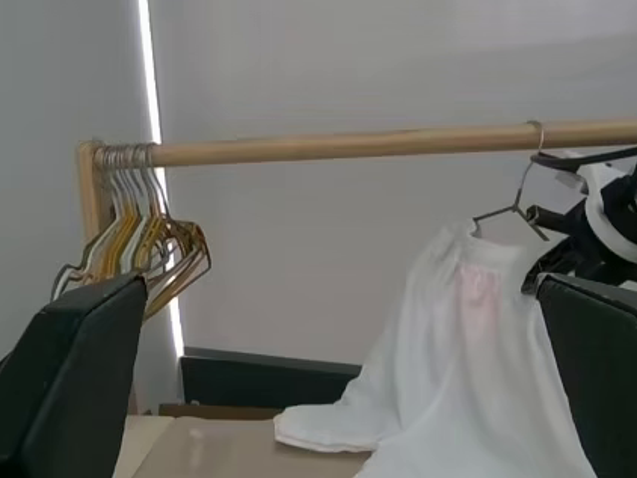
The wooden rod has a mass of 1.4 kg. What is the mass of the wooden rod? The wooden rod has a mass of 1.4 kg.
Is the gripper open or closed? The gripper is open, with its two dark jaws wide apart.
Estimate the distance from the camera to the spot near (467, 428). around 63.8 centimeters
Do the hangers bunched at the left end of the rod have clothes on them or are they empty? They look empty.
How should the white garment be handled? Grip the fabric gently and avoid snagging or pulling it against the hanger.
